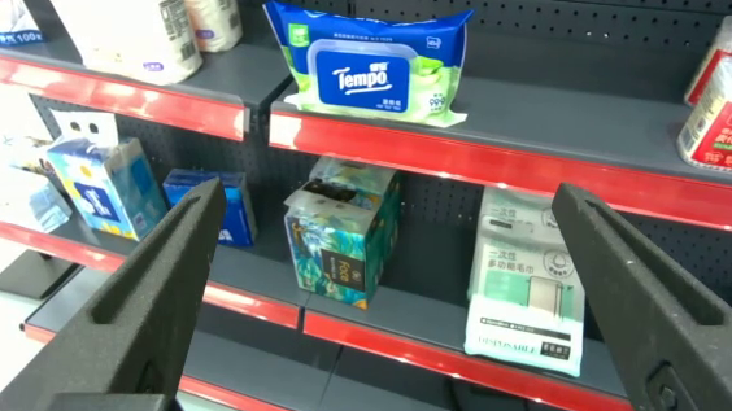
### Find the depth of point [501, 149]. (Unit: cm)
Maybe 42.3 centimeters.

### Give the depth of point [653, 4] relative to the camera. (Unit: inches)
It's roughly 22.1 inches from the lens.

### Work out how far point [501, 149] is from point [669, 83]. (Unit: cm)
That's roughly 27.4 centimeters.

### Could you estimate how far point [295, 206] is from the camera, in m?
0.636 meters.

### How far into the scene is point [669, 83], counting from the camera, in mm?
Estimated at 527 millimeters.

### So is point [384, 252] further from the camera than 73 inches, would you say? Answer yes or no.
no

